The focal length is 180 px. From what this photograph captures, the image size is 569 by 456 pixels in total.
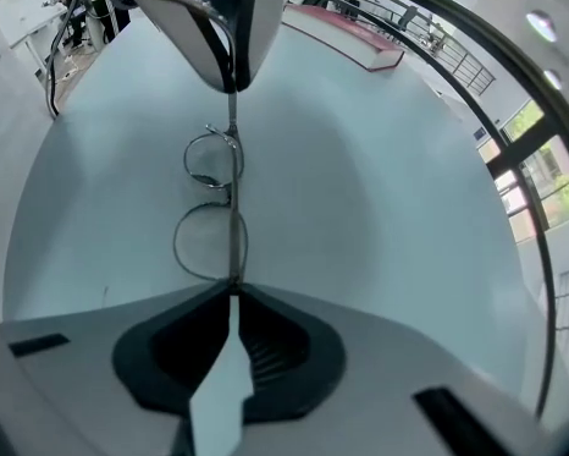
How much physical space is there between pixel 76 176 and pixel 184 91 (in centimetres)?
16.9

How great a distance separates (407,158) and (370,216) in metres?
0.127

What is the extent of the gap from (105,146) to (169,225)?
12.7 cm

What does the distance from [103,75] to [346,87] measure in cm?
41.7

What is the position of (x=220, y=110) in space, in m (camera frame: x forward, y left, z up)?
(0.174, 0.069, 0.133)

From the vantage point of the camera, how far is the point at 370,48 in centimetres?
26.3

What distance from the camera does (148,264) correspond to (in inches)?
4.63

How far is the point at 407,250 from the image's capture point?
187 millimetres

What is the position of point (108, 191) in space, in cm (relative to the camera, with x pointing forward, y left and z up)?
(11.8, 15.9, 2.8)

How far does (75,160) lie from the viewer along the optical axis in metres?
0.109

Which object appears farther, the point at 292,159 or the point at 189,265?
the point at 292,159

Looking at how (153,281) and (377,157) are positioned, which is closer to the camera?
(153,281)

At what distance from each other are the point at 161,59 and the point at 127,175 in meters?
0.244

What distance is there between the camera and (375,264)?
0.172 metres

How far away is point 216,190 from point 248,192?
0.092 feet

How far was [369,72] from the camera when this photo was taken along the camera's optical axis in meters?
0.297

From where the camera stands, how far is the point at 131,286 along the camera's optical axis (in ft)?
0.358

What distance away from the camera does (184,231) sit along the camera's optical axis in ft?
0.433

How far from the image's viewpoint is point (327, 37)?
0.955 ft

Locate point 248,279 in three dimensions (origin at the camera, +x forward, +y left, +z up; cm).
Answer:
(13.8, 2.6, -3.9)
